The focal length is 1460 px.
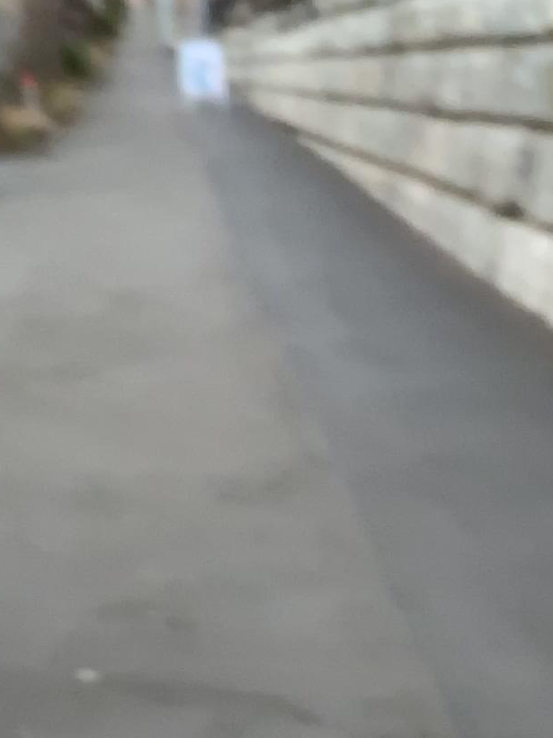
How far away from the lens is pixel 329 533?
4144mm

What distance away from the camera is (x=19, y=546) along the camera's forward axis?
4141 mm

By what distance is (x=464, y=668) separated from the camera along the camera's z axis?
3311 mm

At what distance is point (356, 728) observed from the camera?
306 cm

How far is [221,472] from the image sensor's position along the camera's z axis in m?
4.67

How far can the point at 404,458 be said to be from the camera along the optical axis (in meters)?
4.75
